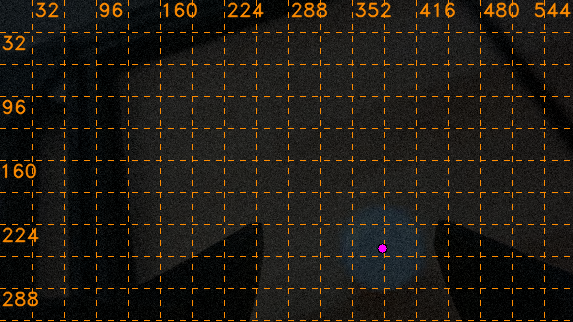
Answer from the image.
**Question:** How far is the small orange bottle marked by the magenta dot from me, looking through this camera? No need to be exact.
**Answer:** about 10 centimeters

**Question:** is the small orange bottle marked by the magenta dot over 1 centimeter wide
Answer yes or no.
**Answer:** yes

